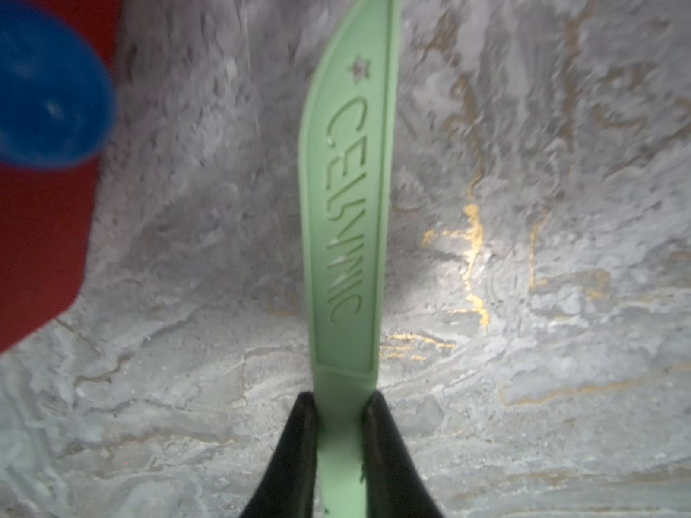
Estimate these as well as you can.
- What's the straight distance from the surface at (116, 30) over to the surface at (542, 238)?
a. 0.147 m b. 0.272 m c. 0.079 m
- a
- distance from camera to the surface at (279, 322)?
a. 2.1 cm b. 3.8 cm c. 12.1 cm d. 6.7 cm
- c
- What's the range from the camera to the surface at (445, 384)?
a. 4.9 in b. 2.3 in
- a
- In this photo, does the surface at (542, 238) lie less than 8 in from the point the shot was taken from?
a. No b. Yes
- b
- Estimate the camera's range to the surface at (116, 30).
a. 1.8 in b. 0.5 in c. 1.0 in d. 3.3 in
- d
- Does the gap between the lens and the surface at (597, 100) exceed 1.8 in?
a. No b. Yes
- b
